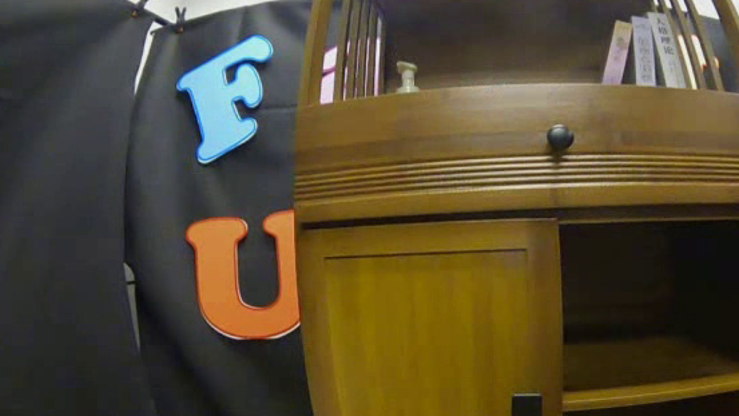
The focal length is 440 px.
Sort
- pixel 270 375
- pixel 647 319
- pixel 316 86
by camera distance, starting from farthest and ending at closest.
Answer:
1. pixel 270 375
2. pixel 647 319
3. pixel 316 86

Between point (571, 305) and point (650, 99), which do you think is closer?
point (650, 99)

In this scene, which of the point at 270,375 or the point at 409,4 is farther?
the point at 270,375

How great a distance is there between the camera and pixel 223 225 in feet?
3.067

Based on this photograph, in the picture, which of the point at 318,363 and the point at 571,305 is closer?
the point at 318,363

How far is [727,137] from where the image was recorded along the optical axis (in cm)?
32.6

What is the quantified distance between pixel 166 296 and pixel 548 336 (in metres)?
0.878

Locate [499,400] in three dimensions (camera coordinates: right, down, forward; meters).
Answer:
(0.123, 0.217, 0.370)

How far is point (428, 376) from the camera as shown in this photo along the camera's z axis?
15.53 inches

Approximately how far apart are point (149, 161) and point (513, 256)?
3.056ft

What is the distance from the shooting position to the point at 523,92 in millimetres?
406

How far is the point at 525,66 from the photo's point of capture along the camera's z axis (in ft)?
2.481

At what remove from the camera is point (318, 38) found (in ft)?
1.709

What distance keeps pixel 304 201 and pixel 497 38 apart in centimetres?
59.1

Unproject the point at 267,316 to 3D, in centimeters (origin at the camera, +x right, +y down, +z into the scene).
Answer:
(-22.8, 25.3, 88.4)

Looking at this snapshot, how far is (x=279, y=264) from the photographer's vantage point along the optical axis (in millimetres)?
895

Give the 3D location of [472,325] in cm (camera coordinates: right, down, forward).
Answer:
(9.8, 12.9, 38.9)

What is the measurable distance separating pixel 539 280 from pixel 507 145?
15.3 cm

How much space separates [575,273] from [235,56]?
0.962 meters

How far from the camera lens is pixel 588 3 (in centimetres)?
64.7

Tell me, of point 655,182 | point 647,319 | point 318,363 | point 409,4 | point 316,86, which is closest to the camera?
point 655,182

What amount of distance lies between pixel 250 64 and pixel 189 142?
25.4 cm

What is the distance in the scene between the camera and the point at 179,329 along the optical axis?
3.007ft
